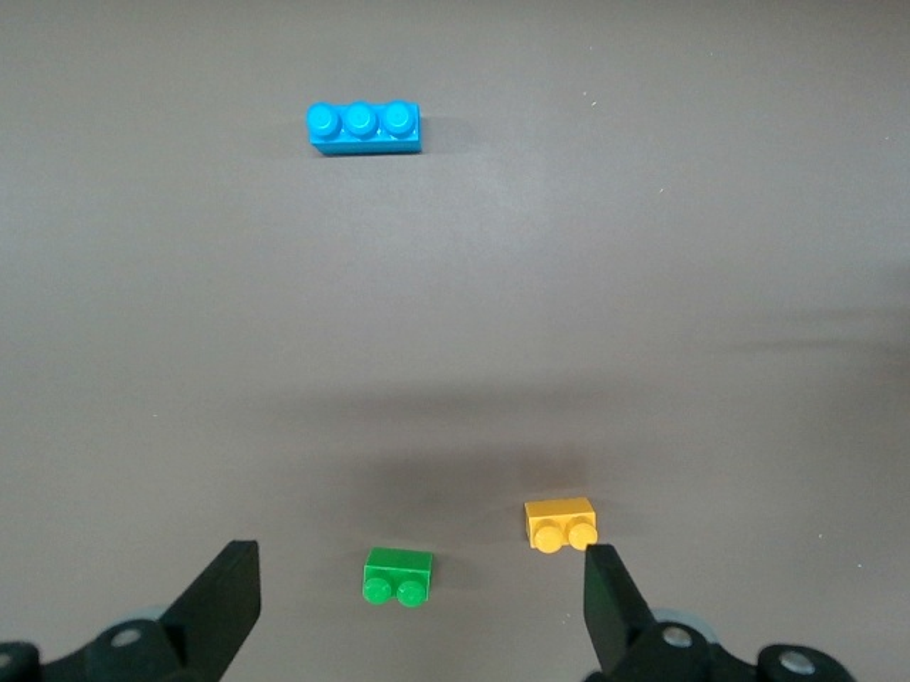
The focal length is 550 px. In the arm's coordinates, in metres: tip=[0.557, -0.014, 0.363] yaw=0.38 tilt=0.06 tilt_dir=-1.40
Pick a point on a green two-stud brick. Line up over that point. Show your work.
Green two-stud brick: at (393, 571)
Going straight down, the gripper lands at: (453, 355)
Offset right in the image: about -0.060 m
Offset up in the image: about -0.200 m
Image right, in the arm's axes = (cos(yaw), sin(yaw)) = (cos(0.38), sin(0.38)) = (0.929, 0.371)
Image up, in the arm's axes = (-sin(yaw), cos(yaw)) = (-0.371, 0.929)
Move = offset right * image right + offset up * image up = -0.060 * (0.929, 0.371) + (-0.200) * (-0.371, 0.929) = (0.018, -0.208) m
New position = tip + move = (0.557, -0.014) + (0.018, -0.208) = (0.575, -0.222) m
Length of the move = sqrt(0.018^2 + (-0.208)^2) = 0.209 m
Lined up to begin with (within 0.02 m)? 0.209 >= 0.02, so no
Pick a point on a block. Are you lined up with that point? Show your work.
Block: at (361, 127)
Going straight down, the gripper lands at: (453, 355)
Offset right in the image: about -0.072 m
Offset up in the image: about 0.202 m
Image right, in the arm's axes = (cos(yaw), sin(yaw)) = (cos(0.38), sin(0.38)) = (0.929, 0.371)
Image up, in the arm's axes = (-sin(yaw), cos(yaw)) = (-0.371, 0.929)
Move = offset right * image right + offset up * image up = -0.072 * (0.929, 0.371) + 0.202 * (-0.371, 0.929) = (-0.142, 0.161) m
New position = tip + move = (0.557, -0.014) + (-0.142, 0.161) = (0.415, 0.147) m
Length of the move = sqrt((-0.142)^2 + 0.161^2) = 0.215 m
Lined up (within 0.02 m)? 0.215 >= 0.02, so no
